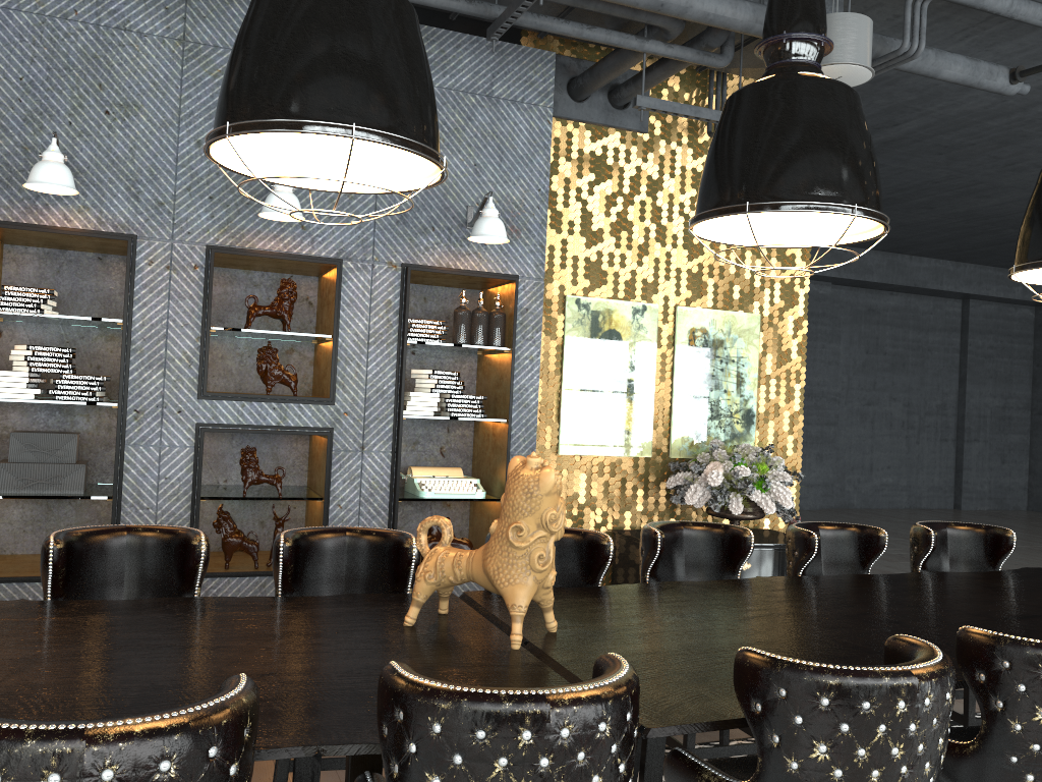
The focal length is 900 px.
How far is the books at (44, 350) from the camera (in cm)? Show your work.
Edge pixels: (13, 349), (75, 353)
Actual size ≈ 33.3 cm
Size in pixels = √((75 − 13)² + (353 − 349)²) = 62 px
Distance from the camera = focal length × actual size ÷ size in pixels = 900 × 33.3 ÷ 62 = 483.4 cm
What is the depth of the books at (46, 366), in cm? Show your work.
Edge pixels: (12, 366), (73, 367)
Actual size ≈ 32.7 cm
Size in pixels = √((73 − 12)² + (367 − 366)²) = 61 px
Distance from the camera = focal length × actual size ÷ size in pixels = 900 × 32.7 ÷ 61 = 482.5 cm
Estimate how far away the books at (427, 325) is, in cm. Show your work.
Edge pixels: (408, 324), (447, 326)
Actual size ≈ 24.2 cm
Size in pixels = √((447 − 408)² + (326 − 324)²) = 39 px
Distance from the camera = focal length × actual size ÷ size in pixels = 900 × 24.2 ÷ 39 = 558.5 cm
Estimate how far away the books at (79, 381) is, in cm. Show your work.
Edge pixels: (56, 379), (104, 381)
Actual size ≈ 26.2 cm
Size in pixels = √((104 − 56)² + (381 − 379)²) = 48 px
Distance from the camera = focal length × actual size ÷ size in pixels = 900 × 26.2 ÷ 48 = 491.2 cm
